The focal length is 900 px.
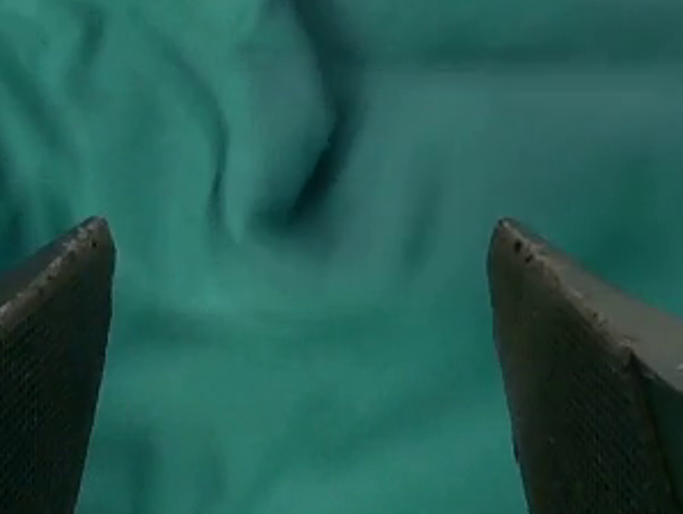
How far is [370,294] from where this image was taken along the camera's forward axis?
0.895 ft

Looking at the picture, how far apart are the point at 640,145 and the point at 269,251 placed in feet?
0.378

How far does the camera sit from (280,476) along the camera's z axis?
0.294m

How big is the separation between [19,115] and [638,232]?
23.7 centimetres

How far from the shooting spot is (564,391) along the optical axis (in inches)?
4.28

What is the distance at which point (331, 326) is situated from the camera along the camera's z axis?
281 millimetres

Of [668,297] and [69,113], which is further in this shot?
[69,113]

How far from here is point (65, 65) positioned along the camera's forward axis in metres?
0.330

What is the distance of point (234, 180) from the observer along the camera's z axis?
283 mm

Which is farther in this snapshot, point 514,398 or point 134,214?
point 134,214

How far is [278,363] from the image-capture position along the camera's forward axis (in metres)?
0.294

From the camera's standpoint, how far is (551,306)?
11.5 cm

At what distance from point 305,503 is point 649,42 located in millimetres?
174

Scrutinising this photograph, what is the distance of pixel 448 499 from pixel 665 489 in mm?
198

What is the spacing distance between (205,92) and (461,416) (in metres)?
0.135

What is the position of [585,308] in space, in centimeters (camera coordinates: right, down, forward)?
(2.9, 0.6, 10.9)

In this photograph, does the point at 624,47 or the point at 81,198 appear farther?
the point at 81,198

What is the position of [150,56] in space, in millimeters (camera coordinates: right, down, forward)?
(-71, -74, 314)

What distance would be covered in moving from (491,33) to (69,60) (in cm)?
16.3

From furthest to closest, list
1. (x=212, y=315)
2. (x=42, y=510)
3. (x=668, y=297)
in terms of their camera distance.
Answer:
(x=212, y=315) > (x=668, y=297) > (x=42, y=510)

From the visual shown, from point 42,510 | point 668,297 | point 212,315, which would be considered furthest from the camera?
point 212,315

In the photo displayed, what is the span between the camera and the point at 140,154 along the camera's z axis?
1.030ft

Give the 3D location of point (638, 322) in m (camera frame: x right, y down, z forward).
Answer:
(0.034, 0.007, 0.105)
